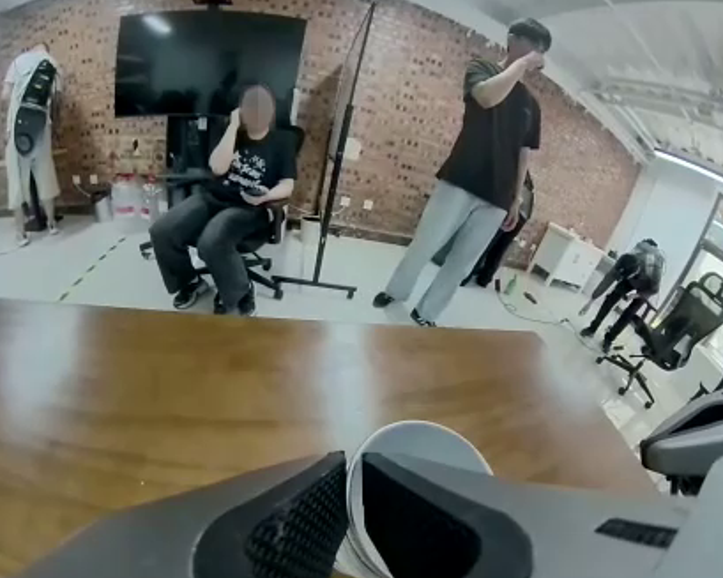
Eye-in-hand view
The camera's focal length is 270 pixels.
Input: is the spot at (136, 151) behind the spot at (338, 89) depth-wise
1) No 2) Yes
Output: 1)
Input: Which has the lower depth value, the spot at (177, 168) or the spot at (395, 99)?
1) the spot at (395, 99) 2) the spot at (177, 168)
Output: 2)
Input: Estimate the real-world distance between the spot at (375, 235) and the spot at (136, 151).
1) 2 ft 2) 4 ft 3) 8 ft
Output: 3)
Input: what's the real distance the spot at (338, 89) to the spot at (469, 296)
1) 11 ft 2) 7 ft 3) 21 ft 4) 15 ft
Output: 2)
